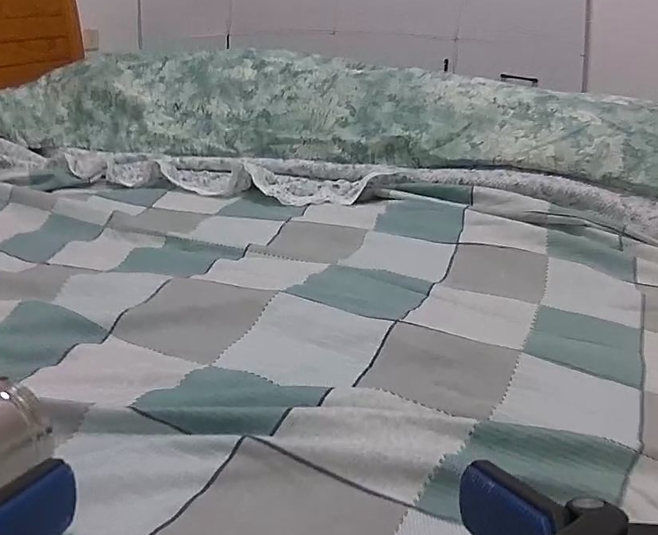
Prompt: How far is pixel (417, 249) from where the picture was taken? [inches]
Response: 24.6 in

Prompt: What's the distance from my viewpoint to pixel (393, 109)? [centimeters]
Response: 87.6 cm

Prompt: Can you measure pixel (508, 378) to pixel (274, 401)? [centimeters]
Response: 16.6 cm

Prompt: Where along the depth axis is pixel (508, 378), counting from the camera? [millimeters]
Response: 400 mm

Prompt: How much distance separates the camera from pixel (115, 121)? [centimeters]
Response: 103.7 cm

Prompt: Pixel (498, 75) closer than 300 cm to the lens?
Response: yes

